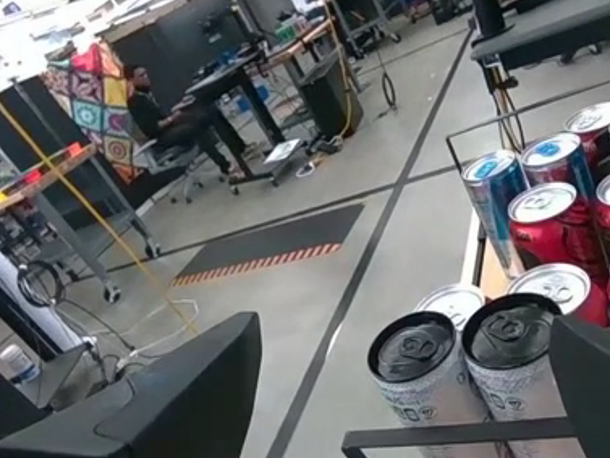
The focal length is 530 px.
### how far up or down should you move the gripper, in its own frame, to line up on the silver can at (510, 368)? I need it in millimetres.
89 down

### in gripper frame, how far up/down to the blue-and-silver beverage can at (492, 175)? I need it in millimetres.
47 down

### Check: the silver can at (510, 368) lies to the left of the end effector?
No.

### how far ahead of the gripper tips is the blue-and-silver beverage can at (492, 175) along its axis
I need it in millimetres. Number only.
368

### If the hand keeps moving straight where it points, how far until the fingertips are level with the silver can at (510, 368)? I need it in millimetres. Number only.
124

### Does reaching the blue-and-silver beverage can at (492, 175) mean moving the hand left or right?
right

